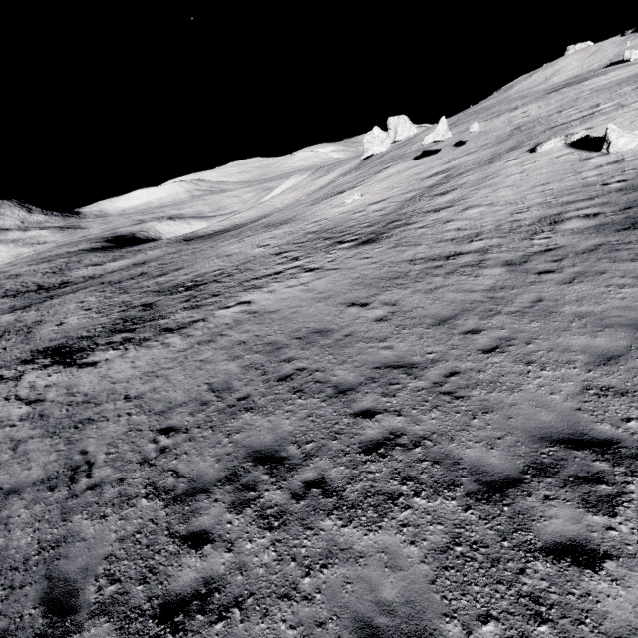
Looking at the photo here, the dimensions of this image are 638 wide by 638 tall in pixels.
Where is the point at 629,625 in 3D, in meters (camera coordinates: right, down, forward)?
(3.31, 3.26, 3.40)

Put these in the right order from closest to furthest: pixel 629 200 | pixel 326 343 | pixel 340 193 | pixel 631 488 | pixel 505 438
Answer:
pixel 631 488
pixel 505 438
pixel 326 343
pixel 629 200
pixel 340 193

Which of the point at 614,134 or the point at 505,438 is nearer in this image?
the point at 505,438

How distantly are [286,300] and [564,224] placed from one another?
41.8 feet

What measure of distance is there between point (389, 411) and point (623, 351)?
199 inches

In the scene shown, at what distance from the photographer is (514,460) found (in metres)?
5.39

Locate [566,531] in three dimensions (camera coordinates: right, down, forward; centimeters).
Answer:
(333, 286, 429)

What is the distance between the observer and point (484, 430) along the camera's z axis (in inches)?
240

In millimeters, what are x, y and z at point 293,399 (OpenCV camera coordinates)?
(-701, 2213, 8797)

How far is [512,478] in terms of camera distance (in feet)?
16.8

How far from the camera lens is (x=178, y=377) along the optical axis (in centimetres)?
1208

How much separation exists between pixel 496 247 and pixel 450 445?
10799 mm

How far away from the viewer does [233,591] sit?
484cm

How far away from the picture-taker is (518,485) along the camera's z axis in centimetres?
500

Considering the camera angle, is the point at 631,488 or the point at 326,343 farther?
the point at 326,343

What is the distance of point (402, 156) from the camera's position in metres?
47.1

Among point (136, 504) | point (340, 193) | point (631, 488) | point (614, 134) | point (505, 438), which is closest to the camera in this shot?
point (631, 488)

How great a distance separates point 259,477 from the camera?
6.71m

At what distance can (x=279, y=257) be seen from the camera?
25531 mm

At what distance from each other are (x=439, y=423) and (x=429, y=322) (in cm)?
439

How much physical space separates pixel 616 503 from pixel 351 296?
10837mm

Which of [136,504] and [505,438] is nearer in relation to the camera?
[505,438]

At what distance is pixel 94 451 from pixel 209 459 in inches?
166
